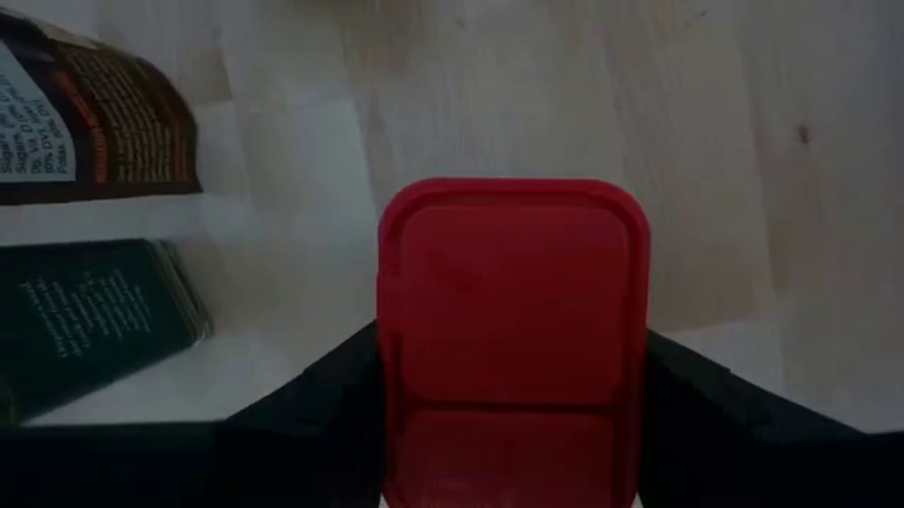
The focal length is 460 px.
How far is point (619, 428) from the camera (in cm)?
8.0
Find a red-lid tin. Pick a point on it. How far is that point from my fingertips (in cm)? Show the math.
Where the fingertips would meet: at (499, 334), depth ≈ 10.9 cm
Red-lid tin: at (512, 332), depth ≈ 7.9 cm
Ahead = object depth - fingertip depth = 7.9 - 10.9 = -3.0 cm
Right of the fingertips ≈ -0.1 cm
Down from the fingertips ≈ -0.5 cm
Total distance = √(ahead² + right² + down²) = √((-3.0)² + (-0.1)² + (-0.5)²) = 3.0 cm
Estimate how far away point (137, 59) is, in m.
0.158
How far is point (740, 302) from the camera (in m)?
0.155
